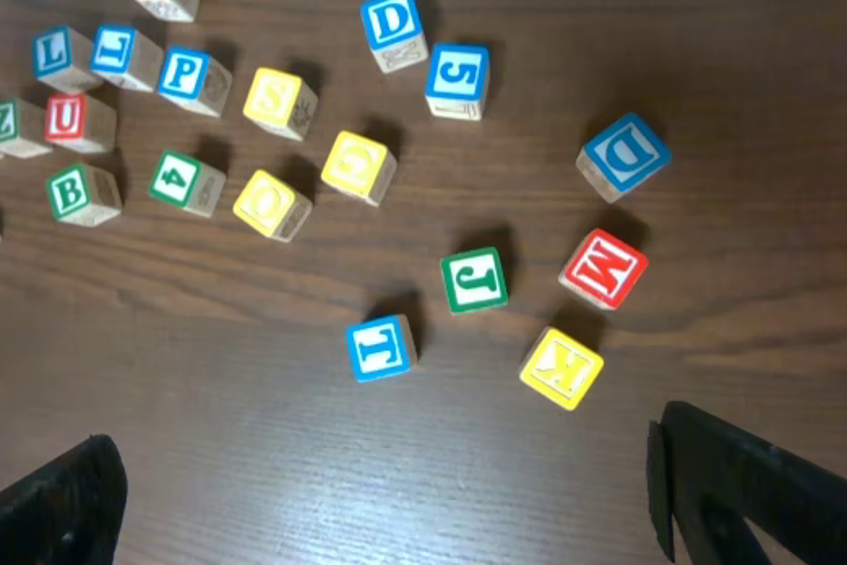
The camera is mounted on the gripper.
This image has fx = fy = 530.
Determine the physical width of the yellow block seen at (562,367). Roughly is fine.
3 centimetres
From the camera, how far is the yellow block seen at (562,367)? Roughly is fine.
26 centimetres
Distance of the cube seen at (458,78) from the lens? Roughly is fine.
28 centimetres
